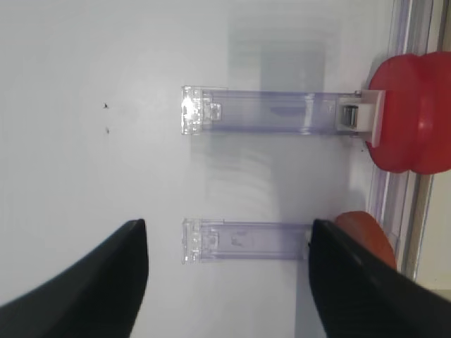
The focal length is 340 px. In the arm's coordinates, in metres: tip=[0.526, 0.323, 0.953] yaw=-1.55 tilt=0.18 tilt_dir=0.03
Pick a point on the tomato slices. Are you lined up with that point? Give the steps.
Tomato slices: at (409, 113)
Spot straight below the gripper: (225, 148)
Offset right in the image ≈ 0.112 m
Offset up in the image ≈ 0.034 m
Image right, in the arm's axes = (cos(yaw), sin(yaw)) = (cos(-1.55), sin(-1.55)) = (0.021, -1.000)
Image up, in the arm's axes = (-sin(yaw), cos(yaw)) = (1.000, 0.021)
Move = offset right × image right + offset up × image up = 0.112 × (0.021, -1.000) + 0.034 × (1.000, 0.021) = (0.036, -0.111) m
Target = tip + move = (0.526, 0.323) + (0.036, -0.111) = (0.562, 0.212) m
Distance to move = √(0.036² + (-0.111)²) = 0.117 m
Lined up (within 0.02 m)? 0.117 ≥ 0.02, so no
